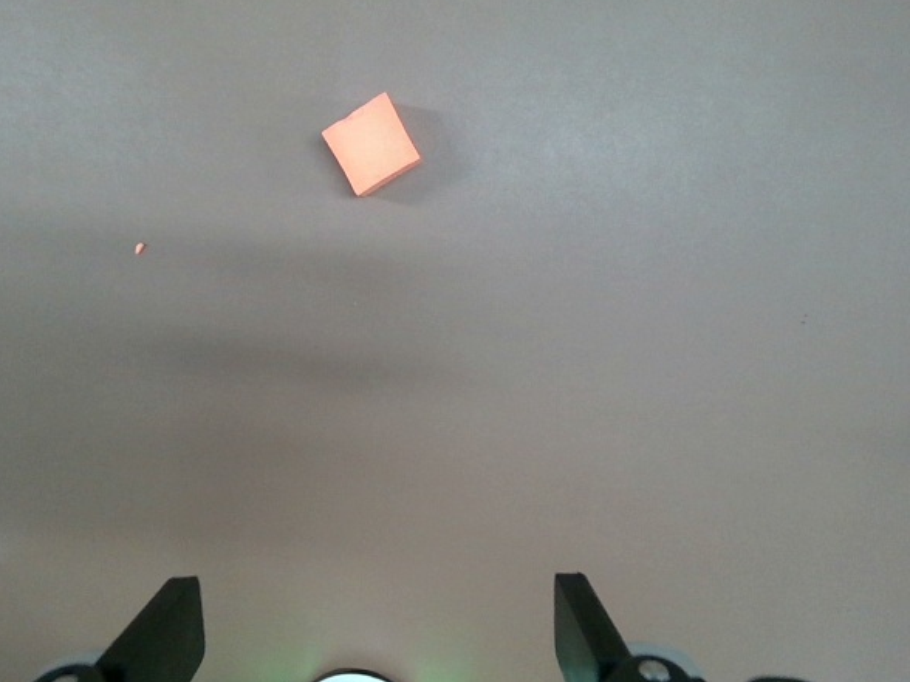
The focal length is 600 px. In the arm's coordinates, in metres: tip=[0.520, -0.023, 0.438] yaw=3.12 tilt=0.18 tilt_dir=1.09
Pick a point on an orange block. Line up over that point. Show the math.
Orange block: at (372, 146)
Where the gripper would land: (438, 304)
Error right in the image: about -0.053 m
Error up in the image: about 0.144 m
Image right, in the arm's axes = (cos(yaw), sin(yaw)) = (cos(3.12), sin(3.12)) = (-1.000, 0.022)
Image up, in the arm's axes = (-sin(yaw), cos(yaw)) = (-0.022, -1.000)
Move = error right * image right + error up * image up = -0.053 * (-1.000, 0.022) + 0.144 * (-0.022, -1.000) = (0.050, -0.145) m
New position = tip + move = (0.520, -0.023) + (0.050, -0.145) = (0.570, -0.168) m
Length of the move = sqrt(0.050^2 + (-0.145)^2) = 0.153 m
Already lined up (within 0.02 m)? 0.153 >= 0.02, so no
